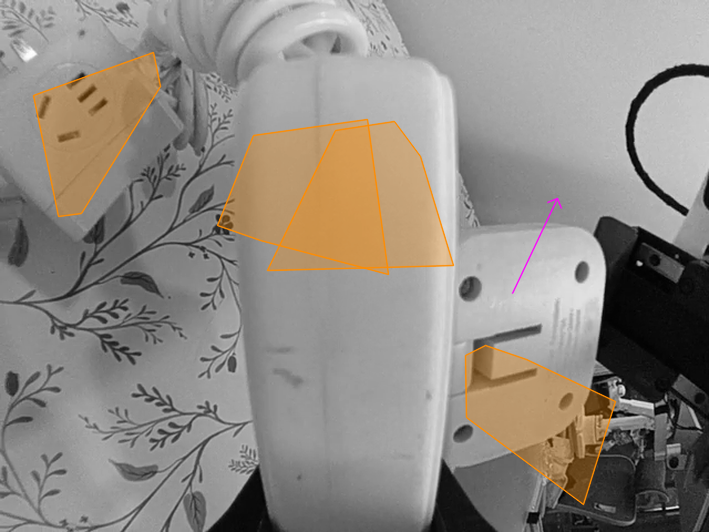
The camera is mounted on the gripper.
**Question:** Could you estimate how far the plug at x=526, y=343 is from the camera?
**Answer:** It's about 0.091 m away.

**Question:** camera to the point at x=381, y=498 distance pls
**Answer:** That's 0.053 m.

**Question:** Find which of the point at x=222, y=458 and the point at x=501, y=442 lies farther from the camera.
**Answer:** The point at x=222, y=458 is farther.

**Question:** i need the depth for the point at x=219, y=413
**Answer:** Estimated at 0.207 m.

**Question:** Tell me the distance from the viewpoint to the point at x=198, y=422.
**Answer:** I'd estimate 0.195 m.

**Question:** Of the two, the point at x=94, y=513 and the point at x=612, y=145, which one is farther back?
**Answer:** The point at x=612, y=145 is further away.

